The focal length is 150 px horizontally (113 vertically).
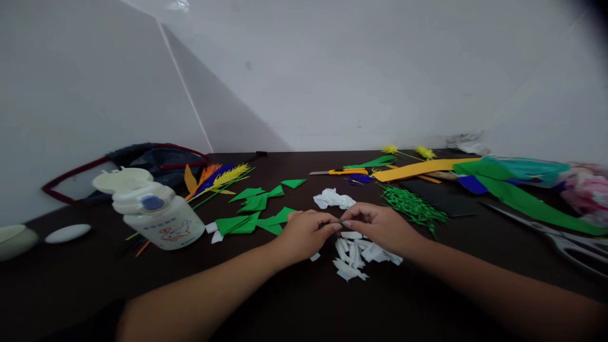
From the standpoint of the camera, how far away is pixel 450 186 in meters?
0.425

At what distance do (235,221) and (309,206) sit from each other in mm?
172

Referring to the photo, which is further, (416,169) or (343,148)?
(343,148)

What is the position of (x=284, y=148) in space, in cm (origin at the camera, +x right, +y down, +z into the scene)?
(-10.2, -15.2, 79.6)

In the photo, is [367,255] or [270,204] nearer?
[367,255]

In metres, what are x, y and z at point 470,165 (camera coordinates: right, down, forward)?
(0.527, -0.018, 0.470)

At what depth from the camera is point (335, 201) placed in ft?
1.192

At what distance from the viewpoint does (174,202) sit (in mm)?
242

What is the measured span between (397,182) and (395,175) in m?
0.048

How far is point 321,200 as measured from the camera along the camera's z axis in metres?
0.379

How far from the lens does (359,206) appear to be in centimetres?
23.6

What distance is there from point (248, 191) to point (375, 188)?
37.2cm

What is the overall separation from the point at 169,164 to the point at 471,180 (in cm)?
90.1

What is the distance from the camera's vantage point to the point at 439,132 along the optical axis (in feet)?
2.490

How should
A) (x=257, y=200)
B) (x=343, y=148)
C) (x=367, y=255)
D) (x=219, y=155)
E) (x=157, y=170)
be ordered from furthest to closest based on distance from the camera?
(x=219, y=155) → (x=343, y=148) → (x=157, y=170) → (x=257, y=200) → (x=367, y=255)

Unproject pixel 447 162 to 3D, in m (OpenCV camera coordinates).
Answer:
(0.497, -0.031, 0.513)

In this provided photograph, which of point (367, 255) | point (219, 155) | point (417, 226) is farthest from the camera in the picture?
point (219, 155)

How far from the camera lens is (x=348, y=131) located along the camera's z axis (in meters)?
0.732

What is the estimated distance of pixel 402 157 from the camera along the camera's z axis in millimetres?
662

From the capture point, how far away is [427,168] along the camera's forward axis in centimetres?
50.8

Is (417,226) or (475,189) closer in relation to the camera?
(417,226)

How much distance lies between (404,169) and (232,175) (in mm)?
608

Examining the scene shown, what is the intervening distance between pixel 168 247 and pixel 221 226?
0.274 ft
